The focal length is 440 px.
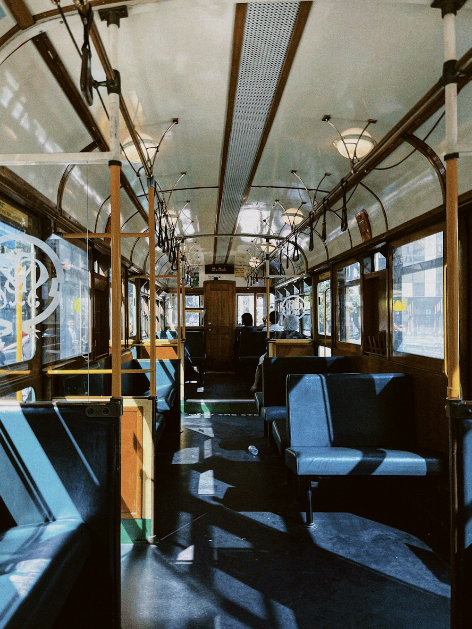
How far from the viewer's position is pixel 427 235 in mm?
3816

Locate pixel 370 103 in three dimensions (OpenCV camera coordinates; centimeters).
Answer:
(100, -157, 327)

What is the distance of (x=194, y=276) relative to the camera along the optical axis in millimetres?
13219

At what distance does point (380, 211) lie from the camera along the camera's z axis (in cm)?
472

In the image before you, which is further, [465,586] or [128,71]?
[128,71]

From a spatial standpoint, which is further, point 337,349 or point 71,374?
point 337,349

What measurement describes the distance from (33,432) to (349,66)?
2.84 meters

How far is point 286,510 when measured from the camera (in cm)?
347

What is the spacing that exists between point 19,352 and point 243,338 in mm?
8112

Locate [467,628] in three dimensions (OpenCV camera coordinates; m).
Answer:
(0.96, 1.30, 1.82)

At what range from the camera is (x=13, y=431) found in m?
2.08

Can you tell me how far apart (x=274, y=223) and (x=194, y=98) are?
4290 millimetres

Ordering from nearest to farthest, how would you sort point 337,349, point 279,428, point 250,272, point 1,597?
point 1,597
point 279,428
point 337,349
point 250,272

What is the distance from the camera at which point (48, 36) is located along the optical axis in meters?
2.36

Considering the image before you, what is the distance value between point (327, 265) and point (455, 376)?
16.7 feet

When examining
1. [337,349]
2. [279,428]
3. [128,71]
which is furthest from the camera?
[337,349]

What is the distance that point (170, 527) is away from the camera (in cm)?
316

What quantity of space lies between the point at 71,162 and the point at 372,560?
2820 mm

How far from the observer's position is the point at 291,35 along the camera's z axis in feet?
8.18

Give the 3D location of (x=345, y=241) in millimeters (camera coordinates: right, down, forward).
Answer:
(1484, -989, 5957)

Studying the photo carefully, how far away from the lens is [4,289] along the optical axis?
210 cm

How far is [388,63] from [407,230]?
65.9 inches

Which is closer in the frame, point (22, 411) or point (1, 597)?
point (1, 597)
